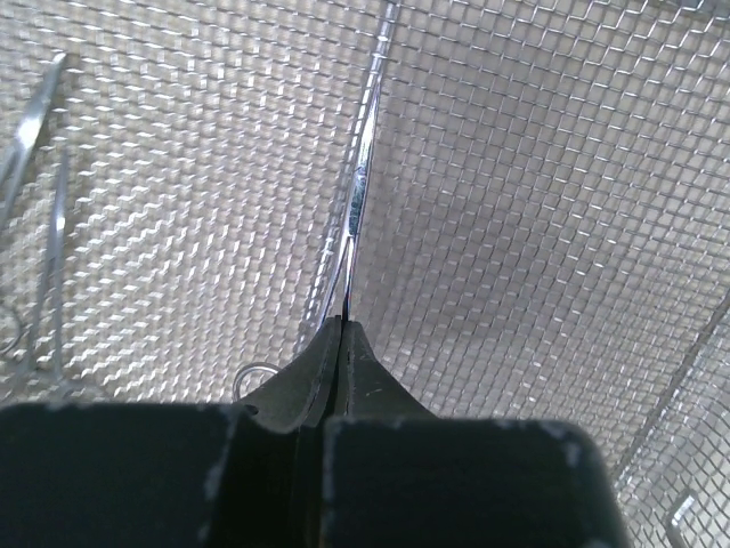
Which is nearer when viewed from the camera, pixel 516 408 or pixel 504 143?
pixel 504 143

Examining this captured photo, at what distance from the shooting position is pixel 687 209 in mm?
154

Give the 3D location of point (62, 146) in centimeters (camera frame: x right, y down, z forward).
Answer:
(-11.1, -4.8, 16.3)

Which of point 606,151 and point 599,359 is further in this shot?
point 599,359

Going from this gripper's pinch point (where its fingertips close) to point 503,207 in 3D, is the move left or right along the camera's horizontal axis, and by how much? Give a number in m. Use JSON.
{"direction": "right", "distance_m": 0.056}

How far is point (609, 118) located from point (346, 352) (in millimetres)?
116

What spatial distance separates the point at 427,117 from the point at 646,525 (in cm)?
21.0

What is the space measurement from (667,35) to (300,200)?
5.06 inches

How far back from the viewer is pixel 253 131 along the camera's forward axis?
0.156m

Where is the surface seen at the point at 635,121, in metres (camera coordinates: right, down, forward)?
(0.090, -0.051, 0.145)

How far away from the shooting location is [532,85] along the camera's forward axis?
0.472 ft

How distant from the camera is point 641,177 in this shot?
0.151 metres

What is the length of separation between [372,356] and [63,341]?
15.7cm

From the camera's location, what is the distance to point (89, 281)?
0.594 ft

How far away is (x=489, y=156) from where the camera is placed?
153 millimetres

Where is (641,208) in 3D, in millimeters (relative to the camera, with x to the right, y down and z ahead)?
(98, -24, 155)

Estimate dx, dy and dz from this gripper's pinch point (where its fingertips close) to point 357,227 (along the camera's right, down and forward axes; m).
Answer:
(0.004, -0.036, 0.015)

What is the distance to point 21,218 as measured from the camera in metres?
0.174

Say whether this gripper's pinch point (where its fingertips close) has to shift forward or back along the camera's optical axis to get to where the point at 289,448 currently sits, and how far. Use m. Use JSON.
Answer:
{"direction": "back", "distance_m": 0.105}

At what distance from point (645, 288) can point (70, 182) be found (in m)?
0.220

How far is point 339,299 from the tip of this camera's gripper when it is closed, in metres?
0.029

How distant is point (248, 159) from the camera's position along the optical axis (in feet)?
0.523

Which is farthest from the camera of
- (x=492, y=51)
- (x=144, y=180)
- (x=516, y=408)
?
(x=516, y=408)

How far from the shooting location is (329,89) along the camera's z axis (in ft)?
0.490

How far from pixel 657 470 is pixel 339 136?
0.196 meters

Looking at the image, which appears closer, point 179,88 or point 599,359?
point 179,88

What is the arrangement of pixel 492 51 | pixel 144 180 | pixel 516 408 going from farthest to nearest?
pixel 516 408, pixel 144 180, pixel 492 51
